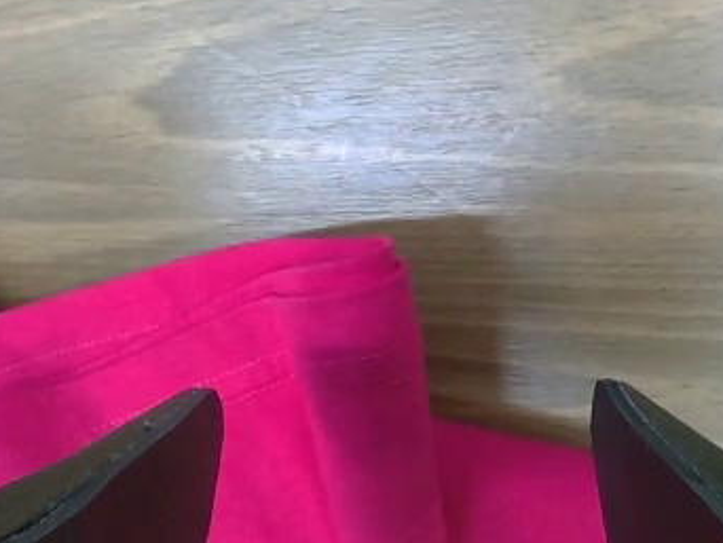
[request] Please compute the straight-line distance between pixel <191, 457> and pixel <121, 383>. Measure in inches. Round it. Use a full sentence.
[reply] The Euclidean distance from pixel <191, 457> to pixel <121, 383> measures 3 in.
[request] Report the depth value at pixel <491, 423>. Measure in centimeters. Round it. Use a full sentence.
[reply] Looking through the camera, pixel <491, 423> is about 20 cm away.
